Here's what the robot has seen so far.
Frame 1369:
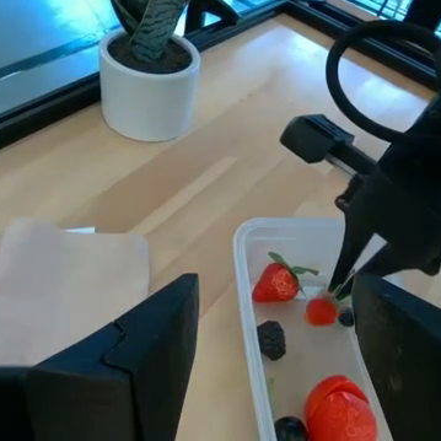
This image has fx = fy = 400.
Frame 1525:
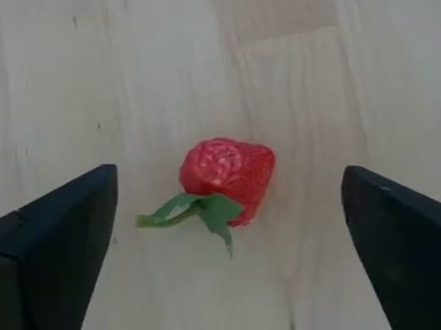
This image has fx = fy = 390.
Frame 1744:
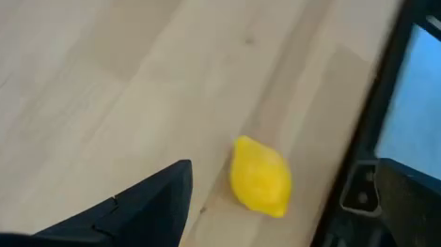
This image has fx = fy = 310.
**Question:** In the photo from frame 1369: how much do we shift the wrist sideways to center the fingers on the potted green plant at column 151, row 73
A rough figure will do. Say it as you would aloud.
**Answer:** left by eighty-five millimetres

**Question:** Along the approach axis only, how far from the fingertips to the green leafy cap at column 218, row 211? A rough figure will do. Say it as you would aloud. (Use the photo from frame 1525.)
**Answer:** eighteen millimetres

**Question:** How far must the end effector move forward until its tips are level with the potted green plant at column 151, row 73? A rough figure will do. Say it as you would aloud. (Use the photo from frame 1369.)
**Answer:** three hundred two millimetres

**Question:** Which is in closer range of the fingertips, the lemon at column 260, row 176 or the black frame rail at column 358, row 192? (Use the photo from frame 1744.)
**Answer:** the lemon

